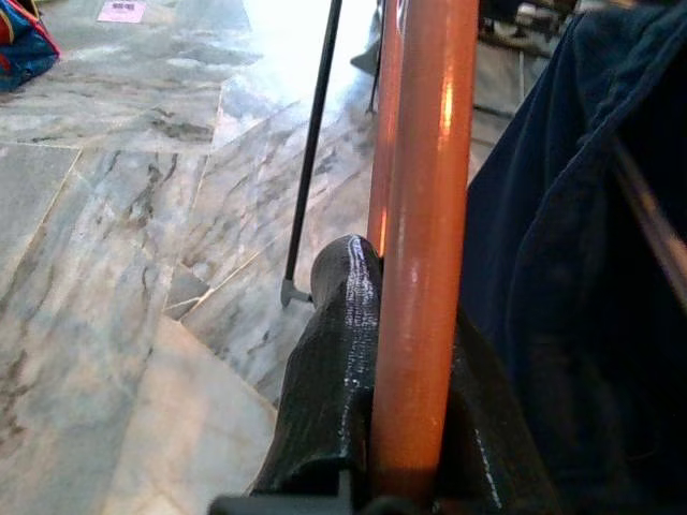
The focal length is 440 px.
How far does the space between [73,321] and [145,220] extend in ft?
0.838

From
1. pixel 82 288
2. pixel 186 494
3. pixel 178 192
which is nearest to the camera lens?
pixel 186 494

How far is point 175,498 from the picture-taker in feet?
2.227

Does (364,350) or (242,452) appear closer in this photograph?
(364,350)

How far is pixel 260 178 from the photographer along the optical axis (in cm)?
105.5

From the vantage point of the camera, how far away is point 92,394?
75.0 cm

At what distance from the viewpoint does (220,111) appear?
1.175 meters

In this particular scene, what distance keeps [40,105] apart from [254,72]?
0.570 m

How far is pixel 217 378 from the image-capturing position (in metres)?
0.786

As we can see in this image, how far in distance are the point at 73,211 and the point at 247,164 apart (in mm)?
398

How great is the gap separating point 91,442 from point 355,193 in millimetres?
725

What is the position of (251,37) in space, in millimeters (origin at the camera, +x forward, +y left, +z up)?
(1381, 293, 704)

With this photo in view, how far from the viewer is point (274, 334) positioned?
840 mm

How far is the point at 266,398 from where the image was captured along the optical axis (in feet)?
2.538

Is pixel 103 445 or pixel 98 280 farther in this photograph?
pixel 98 280

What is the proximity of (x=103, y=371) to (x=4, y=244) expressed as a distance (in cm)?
37.9

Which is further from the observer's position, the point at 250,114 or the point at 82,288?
the point at 250,114

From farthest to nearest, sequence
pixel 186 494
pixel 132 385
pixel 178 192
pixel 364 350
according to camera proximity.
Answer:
pixel 178 192
pixel 132 385
pixel 186 494
pixel 364 350

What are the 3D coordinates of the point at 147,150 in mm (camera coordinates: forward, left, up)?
(1069, 484, 262)

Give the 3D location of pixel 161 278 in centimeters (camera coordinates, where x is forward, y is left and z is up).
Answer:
(88.4, 37.0, -4.4)

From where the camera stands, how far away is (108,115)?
44.36 inches

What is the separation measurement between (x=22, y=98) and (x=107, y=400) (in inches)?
34.82

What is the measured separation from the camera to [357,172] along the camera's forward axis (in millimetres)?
1098
